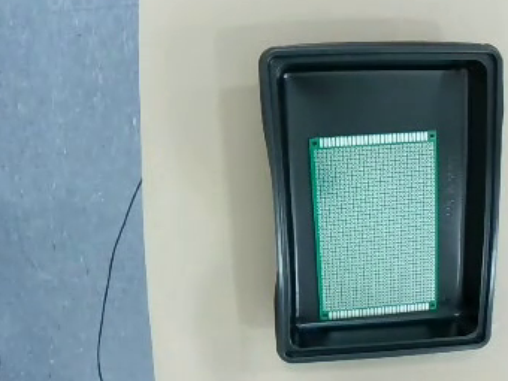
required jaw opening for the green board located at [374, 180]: 7.8 cm
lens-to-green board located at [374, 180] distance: 32.5 cm
